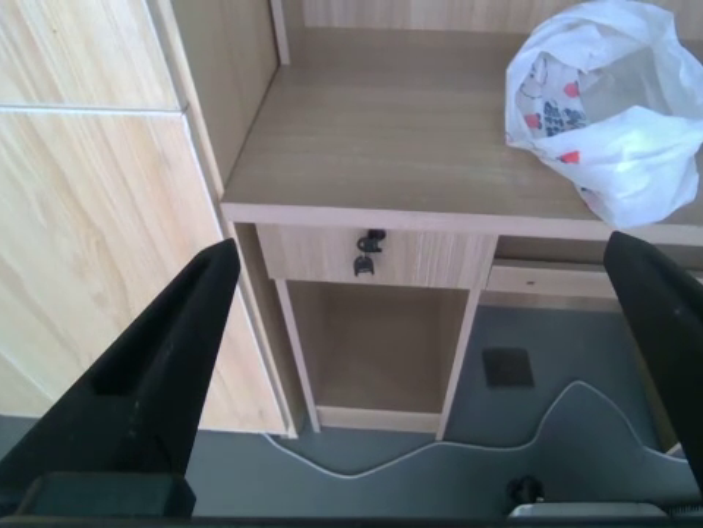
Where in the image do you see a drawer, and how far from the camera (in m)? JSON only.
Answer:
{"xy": [375, 257], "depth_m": 0.565}

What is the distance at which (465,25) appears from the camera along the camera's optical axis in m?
0.75

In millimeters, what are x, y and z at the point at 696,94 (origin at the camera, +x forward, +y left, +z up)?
(524, -386, 189)

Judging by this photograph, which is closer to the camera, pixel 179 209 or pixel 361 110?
pixel 179 209

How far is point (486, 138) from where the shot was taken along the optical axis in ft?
1.91

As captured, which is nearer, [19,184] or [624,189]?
[624,189]

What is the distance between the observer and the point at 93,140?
470 millimetres

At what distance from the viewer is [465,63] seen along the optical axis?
0.69 meters

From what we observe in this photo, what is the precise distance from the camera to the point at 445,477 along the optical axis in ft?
3.01

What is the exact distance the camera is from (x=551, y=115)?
0.59 meters

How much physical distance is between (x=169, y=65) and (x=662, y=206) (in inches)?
18.82

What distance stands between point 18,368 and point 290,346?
1.446ft

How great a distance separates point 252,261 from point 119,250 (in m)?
0.15

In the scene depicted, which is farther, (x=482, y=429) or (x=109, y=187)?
(x=482, y=429)

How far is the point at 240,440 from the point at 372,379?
299 mm

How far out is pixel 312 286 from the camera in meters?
0.79

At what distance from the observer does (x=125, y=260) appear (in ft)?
1.93

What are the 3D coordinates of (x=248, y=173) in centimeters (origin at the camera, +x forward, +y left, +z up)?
(54.5, 11.5, 10.0)
